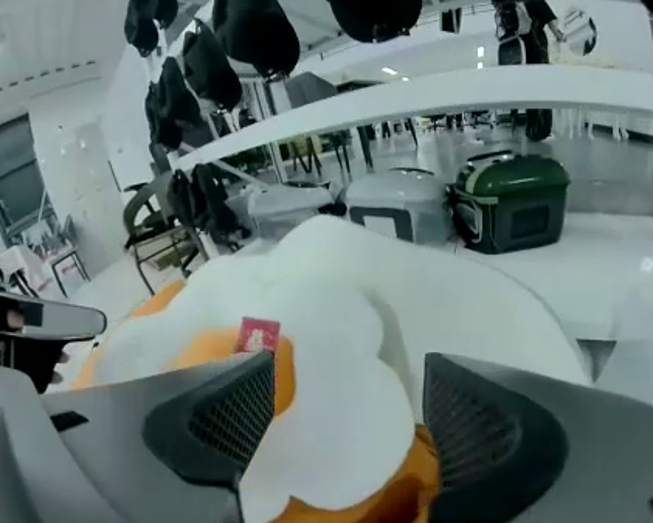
Please report how much more distance separates the camera from the spot at (x=202, y=196) than from the spot at (x=442, y=348).
0.532 meters
Depth reading at the spot at (x=301, y=86)?
1.447 meters
What's the distance from my viewpoint to the spot at (x=560, y=210)?
0.457 meters
Which is farther away in this picture, the spot at (x=509, y=187) or the spot at (x=202, y=233)?
the spot at (x=202, y=233)
How far does the camera sit from the spot at (x=213, y=157)?
0.652 meters
What's the 3D distance the spot at (x=301, y=86) to the spot at (x=202, y=196)?
1.305 meters
